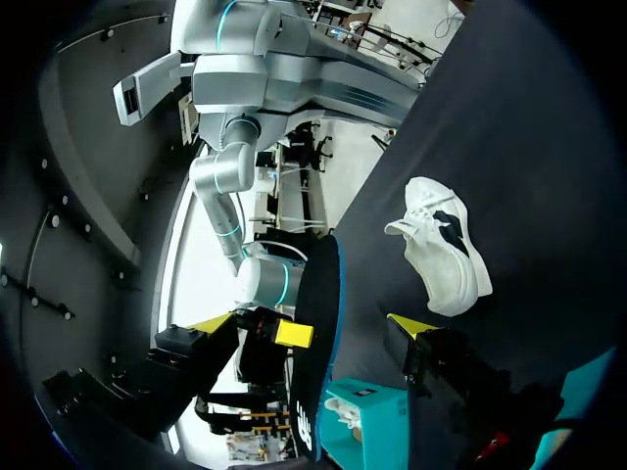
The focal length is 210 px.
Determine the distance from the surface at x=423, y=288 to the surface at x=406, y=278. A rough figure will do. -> Just about 66 mm.
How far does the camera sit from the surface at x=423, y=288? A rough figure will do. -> 404 mm or so.
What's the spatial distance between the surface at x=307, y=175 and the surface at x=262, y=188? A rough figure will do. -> I get 1059 mm.
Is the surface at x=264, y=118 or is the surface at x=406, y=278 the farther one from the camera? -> Farther: the surface at x=264, y=118
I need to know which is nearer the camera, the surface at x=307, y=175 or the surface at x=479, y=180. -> The surface at x=479, y=180 is closer.
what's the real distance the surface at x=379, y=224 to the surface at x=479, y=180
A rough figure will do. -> Close to 348 mm.
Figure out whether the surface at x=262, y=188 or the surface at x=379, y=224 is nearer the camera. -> The nearer one is the surface at x=379, y=224.
